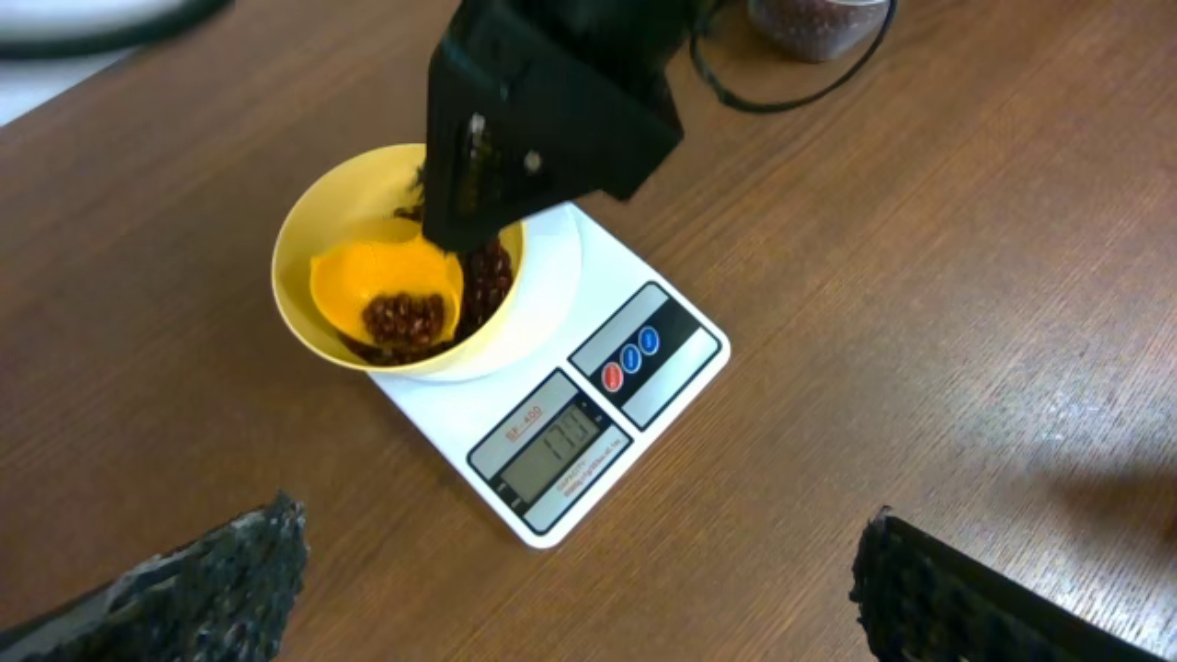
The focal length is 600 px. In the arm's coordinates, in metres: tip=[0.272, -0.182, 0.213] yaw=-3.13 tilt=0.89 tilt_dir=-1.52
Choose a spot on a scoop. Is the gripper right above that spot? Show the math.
Scoop: pixel (370, 267)
Going straight down, the gripper lands at: (606, 586)
Gap right in the picture ≈ -0.102 m
Gap up in the picture ≈ 0.125 m
Picture right, in the arm's axes = (cos(yaw), sin(yaw)) = (cos(-3.13), sin(-3.13)) = (-1.000, -0.012)
Picture up, in the arm's axes = (-sin(yaw), cos(yaw)) = (0.012, -1.000)
Move = gap right × picture right + gap up × picture up = -0.102 × (-1.000, -0.012) + 0.125 × (0.012, -1.000) = (0.103, -0.124) m
Target = tip + move = (0.272, -0.182) + (0.103, -0.124) = (0.375, -0.306) m
Distance to move = √(0.103² + (-0.124)²) = 0.161 m
Lined up (within 0.02 m)? 0.161 ≥ 0.02, so no
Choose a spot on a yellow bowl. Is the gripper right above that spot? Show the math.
Yellow bowl: pixel (341, 212)
Going straight down, the gripper lands at: (606, 586)
Gap right in the picture ≈ -0.133 m
Gap up in the picture ≈ 0.172 m
Picture right, in the arm's axes = (cos(yaw), sin(yaw)) = (cos(-3.13), sin(-3.13)) = (-1.000, -0.012)
Picture up, in the arm's axes = (-sin(yaw), cos(yaw)) = (0.012, -1.000)
Move = gap right × picture right + gap up × picture up = -0.133 × (-1.000, -0.012) + 0.172 × (0.012, -1.000) = (0.135, -0.170) m
Target = tip + move = (0.272, -0.182) + (0.135, -0.170) = (0.407, -0.352) m
Distance to move = √(0.135² + (-0.170)²) = 0.217 m
Lined up (within 0.02 m)? 0.217 ≥ 0.02, so no
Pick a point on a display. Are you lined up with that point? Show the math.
Display: pixel (545, 458)
Going straight down, the gripper lands at: (606, 586)
Gap right in the picture ≈ -0.030 m
Gap up in the picture ≈ 0.059 m
Picture right, in the arm's axes = (cos(yaw), sin(yaw)) = (cos(-3.13), sin(-3.13)) = (-1.000, -0.012)
Picture up, in the arm's axes = (-sin(yaw), cos(yaw)) = (0.012, -1.000)
Move = gap right × picture right + gap up × picture up = -0.030 × (-1.000, -0.012) + 0.059 × (0.012, -1.000) = (0.031, -0.059) m
Target = tip + move = (0.272, -0.182) + (0.031, -0.059) = (0.303, -0.241) m
Distance to move = √(0.031² + (-0.059)²) = 0.067 m
Lined up (within 0.02 m)? 0.067 ≥ 0.02, so no
